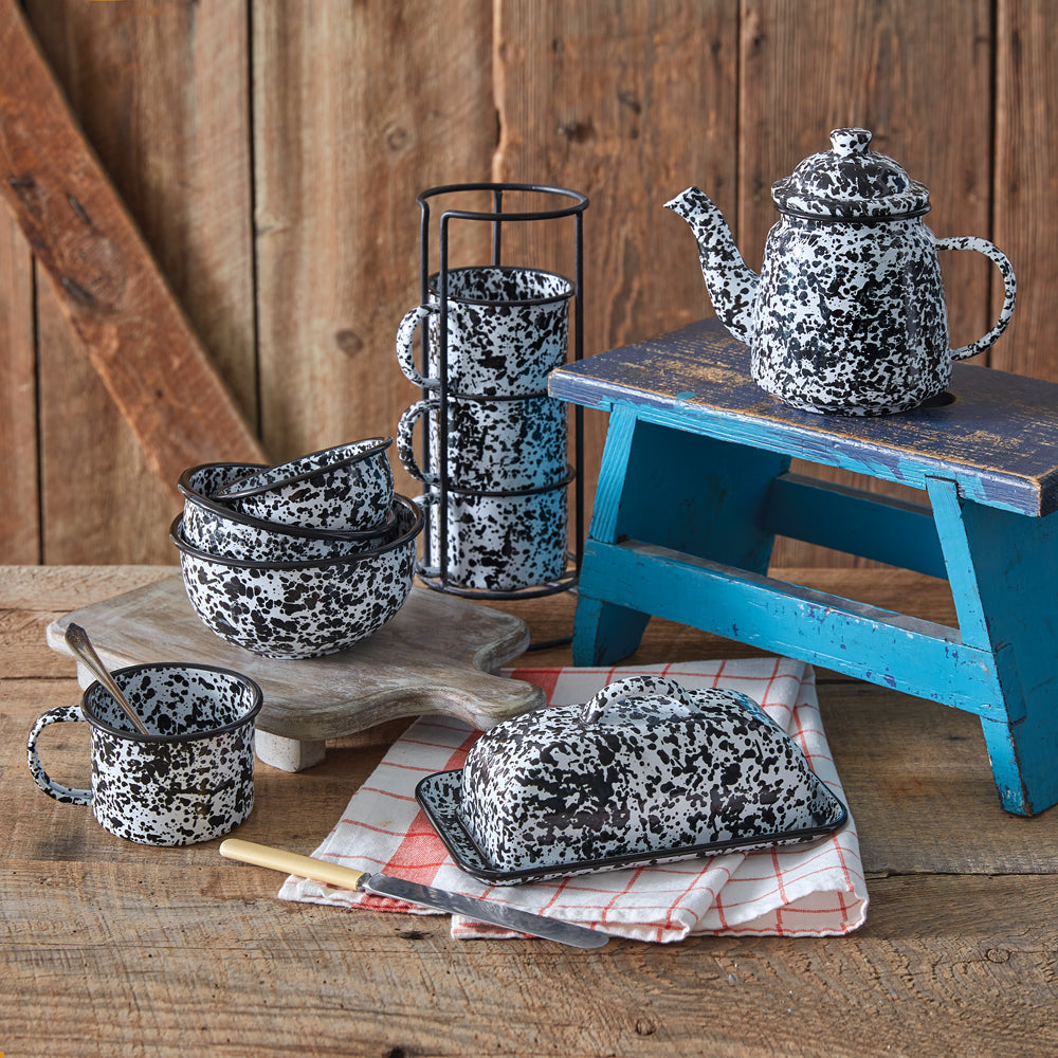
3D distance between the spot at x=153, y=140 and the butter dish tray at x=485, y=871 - 90 cm.
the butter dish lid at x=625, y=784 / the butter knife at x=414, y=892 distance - 11 cm.
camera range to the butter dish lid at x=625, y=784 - 101 cm.
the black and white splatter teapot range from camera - 109 cm.
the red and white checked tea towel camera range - 101 cm.
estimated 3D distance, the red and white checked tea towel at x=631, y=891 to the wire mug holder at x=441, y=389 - 36 cm.
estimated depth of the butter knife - 100 cm.
